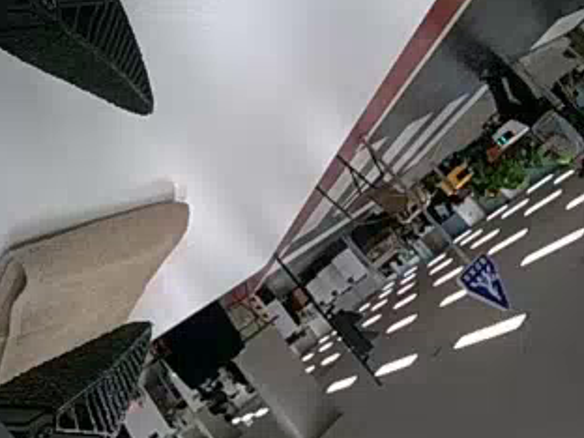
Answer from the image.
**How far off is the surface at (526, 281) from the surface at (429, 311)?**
7.8 feet

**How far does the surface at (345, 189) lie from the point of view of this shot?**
16.5 feet

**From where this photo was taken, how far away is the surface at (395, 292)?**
30.9 feet

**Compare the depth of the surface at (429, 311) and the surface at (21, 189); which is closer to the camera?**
The surface at (21, 189)

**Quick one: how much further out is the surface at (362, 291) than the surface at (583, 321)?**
18.4 feet

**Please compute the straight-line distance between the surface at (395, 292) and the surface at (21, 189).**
31.7 feet

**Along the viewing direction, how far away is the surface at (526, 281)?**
18.3 feet

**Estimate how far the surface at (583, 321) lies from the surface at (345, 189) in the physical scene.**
9.4 feet

